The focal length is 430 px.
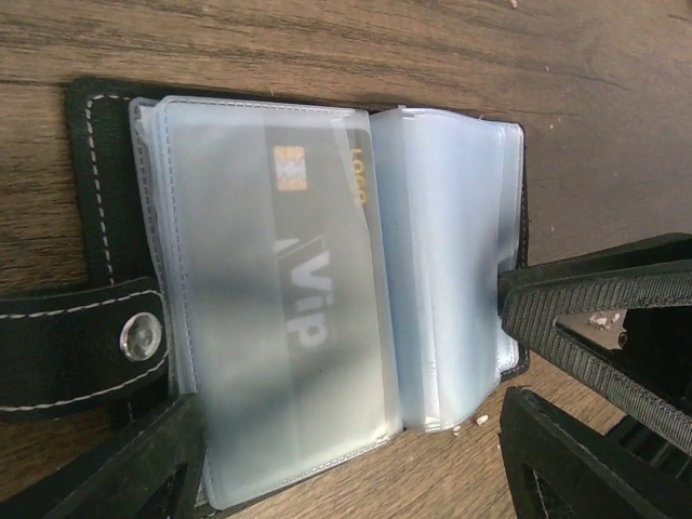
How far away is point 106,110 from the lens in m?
0.089

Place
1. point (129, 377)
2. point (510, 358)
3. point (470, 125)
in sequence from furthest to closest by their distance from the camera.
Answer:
point (510, 358), point (470, 125), point (129, 377)

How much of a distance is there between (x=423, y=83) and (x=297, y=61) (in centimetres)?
5.1

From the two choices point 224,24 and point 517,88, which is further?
point 517,88

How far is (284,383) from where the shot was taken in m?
0.104

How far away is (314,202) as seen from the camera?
10.7 cm

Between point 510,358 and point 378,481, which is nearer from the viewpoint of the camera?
point 378,481

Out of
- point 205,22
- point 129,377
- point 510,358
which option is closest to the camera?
point 129,377

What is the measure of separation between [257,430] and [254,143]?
0.068 meters

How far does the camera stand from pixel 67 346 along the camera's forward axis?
73 millimetres

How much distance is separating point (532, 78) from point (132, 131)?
17.7 centimetres

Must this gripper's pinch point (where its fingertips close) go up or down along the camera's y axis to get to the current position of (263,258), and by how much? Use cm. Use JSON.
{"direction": "up", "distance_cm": 3.6}

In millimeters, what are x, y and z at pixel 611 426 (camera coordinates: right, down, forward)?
(151, 94, 242)

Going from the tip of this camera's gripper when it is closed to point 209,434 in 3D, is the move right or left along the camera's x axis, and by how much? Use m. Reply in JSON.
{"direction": "left", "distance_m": 0.032}

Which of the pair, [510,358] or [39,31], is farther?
[510,358]

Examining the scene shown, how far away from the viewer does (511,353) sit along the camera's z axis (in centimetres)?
16.7

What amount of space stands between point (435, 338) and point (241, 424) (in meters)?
0.064

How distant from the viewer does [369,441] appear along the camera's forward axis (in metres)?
0.119

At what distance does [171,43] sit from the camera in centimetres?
10.0

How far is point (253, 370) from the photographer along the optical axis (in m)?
0.099

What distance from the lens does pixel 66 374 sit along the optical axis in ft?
0.241

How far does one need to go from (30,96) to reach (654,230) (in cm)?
33.3

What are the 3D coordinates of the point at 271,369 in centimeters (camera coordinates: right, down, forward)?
(-1.9, 2.5, 10.1)

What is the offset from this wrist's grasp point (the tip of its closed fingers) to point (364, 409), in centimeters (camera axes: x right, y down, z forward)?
(0.3, 0.6, 2.3)

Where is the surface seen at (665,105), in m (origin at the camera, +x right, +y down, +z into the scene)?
(0.221, -0.111, 0.294)

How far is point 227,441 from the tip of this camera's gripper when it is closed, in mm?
29

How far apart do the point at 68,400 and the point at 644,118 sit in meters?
0.333
